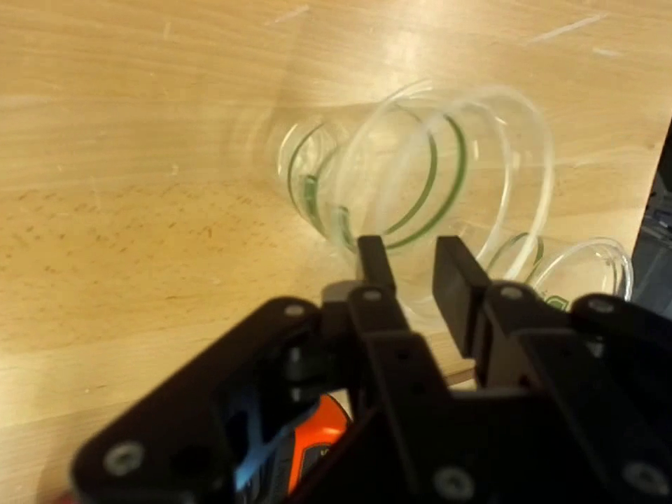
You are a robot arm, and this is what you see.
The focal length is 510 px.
Q: What distance separates the point at [333, 66] from the camera? Use centimeters.
A: 30.2
Q: What distance separates the point at [499, 370] from the camera? Use centimeters.
A: 11.7
Q: What distance separates the point at [113, 259] from the camera? Use centimeters.
A: 28.0
Q: What distance separates the point at [24, 285] from the camera? Use centimeters.
A: 26.5
Q: What distance separates the point at [196, 327] from the camera? Use centimeters.
A: 31.3
Q: What distance separates the point at [625, 416] from the camera? Use centimeters.
A: 7.8
Q: what depth is the point at [192, 229] at
Use centimeters.
A: 29.4
